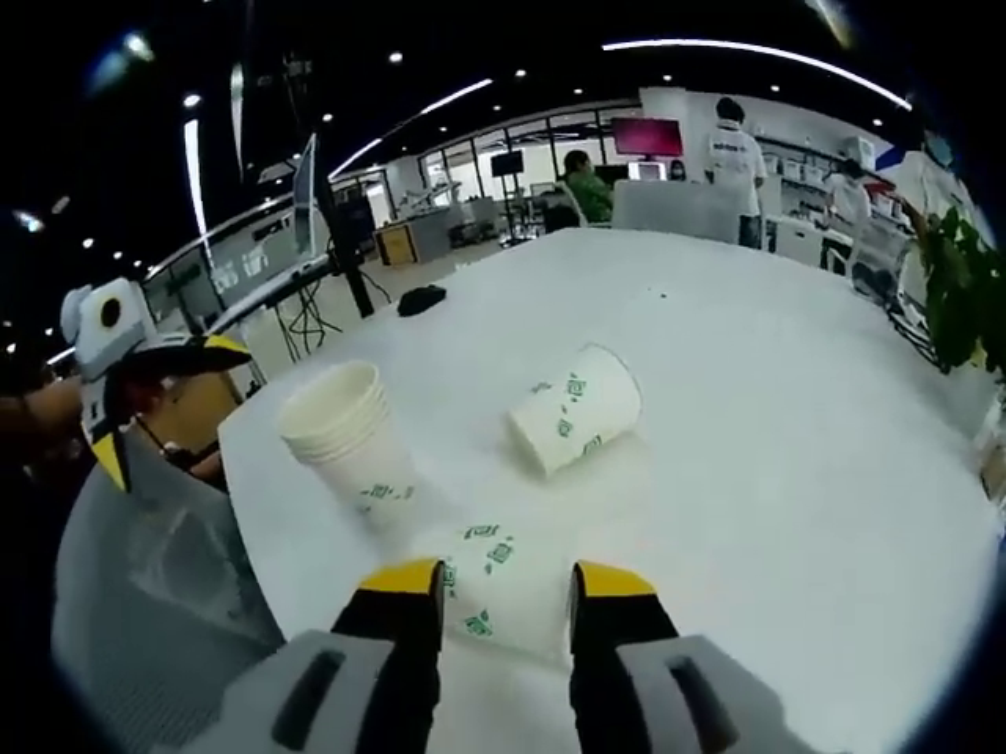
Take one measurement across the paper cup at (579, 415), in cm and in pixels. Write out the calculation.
Actual span ≈ 5.5 cm
Edges: (551, 379), (601, 444)
Apparent span = √((601 − 551)² + (444 − 379)²) = 82 px
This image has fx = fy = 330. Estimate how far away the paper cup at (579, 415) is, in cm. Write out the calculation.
Distance from the camera = focal length × actual span / apparent span = 330 × 5.5 / 82 = 22.1 cm
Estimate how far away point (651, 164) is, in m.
2.126
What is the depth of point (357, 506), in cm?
19.9
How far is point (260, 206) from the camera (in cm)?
370.3
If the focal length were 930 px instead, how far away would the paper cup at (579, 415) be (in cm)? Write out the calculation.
Distance from the camera = focal length × actual span / apparent span = 930 × 5.5 / 82 = 62.4 cm
